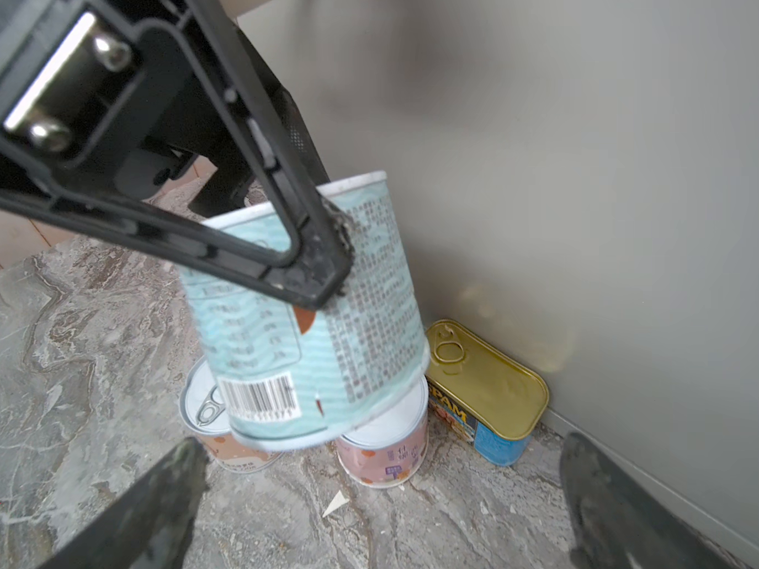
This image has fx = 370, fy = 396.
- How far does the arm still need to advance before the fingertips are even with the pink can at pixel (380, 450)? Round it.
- ~4 in.
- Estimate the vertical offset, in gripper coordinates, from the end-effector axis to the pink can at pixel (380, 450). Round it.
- Down 5 in.
